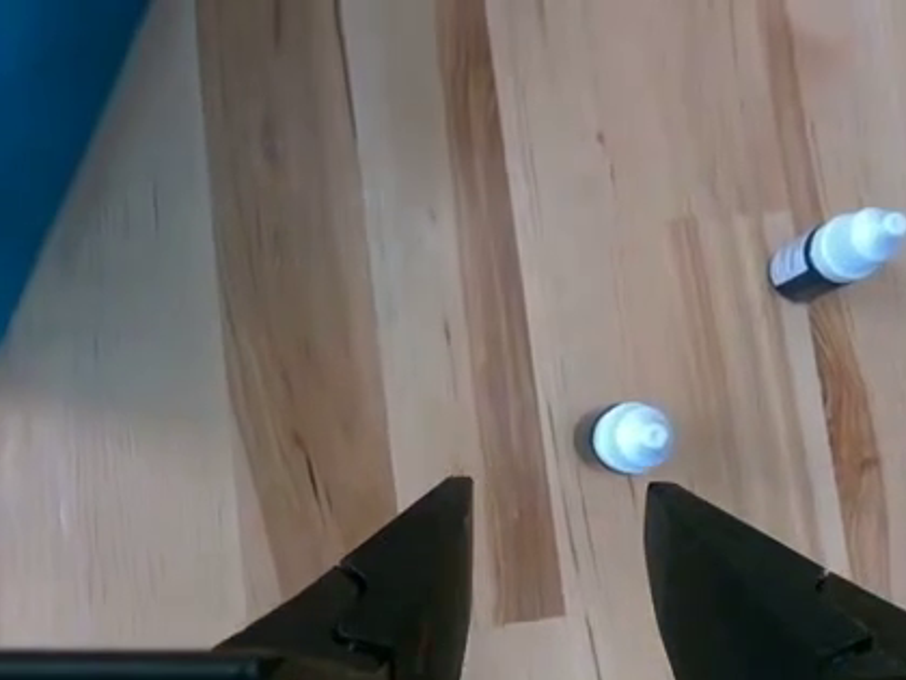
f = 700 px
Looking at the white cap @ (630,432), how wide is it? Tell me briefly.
Just about 0.8 in.
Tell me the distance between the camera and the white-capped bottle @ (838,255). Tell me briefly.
Maybe 7.2 in.
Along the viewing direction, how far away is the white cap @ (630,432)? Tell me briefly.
Approximately 6.7 in.
